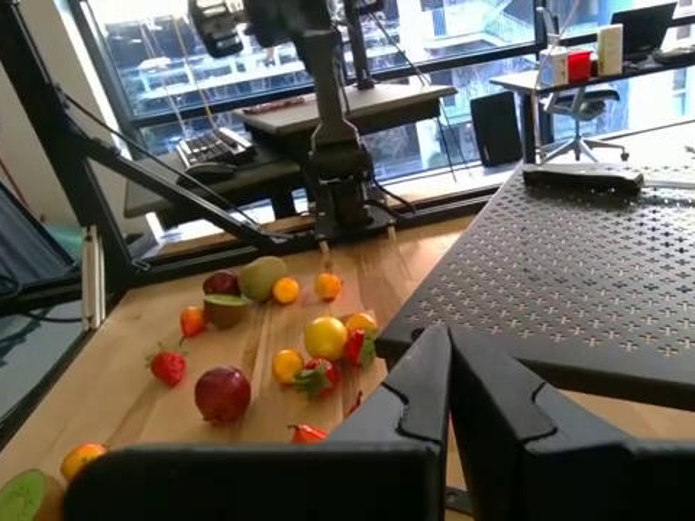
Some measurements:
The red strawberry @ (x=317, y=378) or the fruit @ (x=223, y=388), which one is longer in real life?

The fruit.

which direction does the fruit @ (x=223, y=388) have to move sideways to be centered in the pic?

Right.

